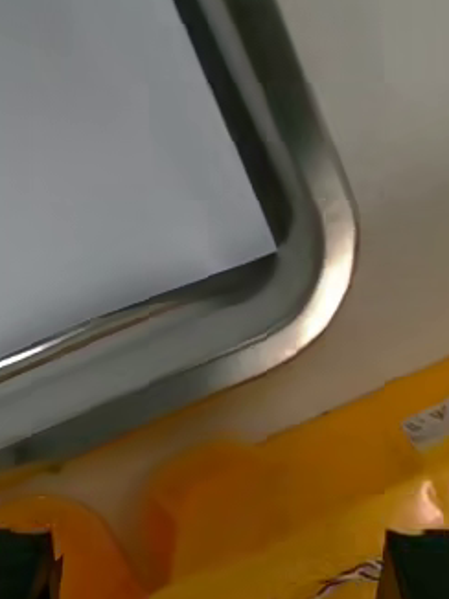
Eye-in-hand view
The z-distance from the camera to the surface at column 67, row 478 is 245 mm.
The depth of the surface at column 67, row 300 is 220 mm.
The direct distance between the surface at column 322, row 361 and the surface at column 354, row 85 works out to 88 mm.
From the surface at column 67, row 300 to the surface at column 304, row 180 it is 82 mm.
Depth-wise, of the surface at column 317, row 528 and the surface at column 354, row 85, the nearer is the surface at column 317, row 528.
